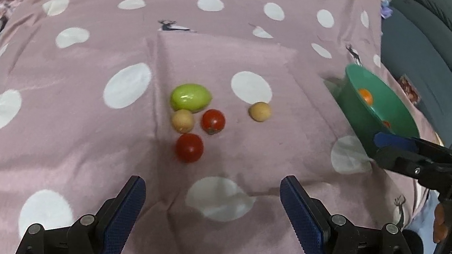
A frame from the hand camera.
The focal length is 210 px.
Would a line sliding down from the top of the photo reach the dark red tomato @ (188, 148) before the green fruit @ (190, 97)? No.
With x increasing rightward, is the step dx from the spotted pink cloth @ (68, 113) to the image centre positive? Yes.
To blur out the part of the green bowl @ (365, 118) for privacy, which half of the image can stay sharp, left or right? Left.
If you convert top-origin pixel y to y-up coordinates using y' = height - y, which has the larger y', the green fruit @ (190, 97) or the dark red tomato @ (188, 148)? The green fruit.
